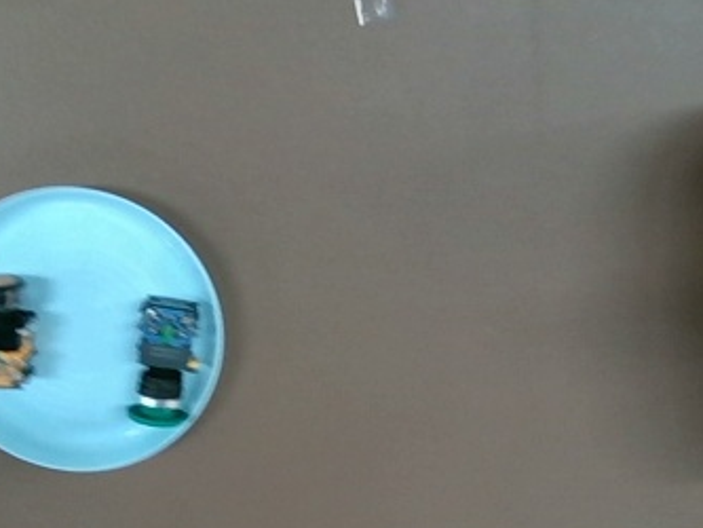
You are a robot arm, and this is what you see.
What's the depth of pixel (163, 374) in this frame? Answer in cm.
50.1 cm.
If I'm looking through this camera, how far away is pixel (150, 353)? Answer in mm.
491 mm.
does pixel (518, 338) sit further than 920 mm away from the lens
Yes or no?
No.
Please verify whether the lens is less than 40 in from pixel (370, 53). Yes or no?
Yes.
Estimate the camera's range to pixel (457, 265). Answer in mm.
534 mm.
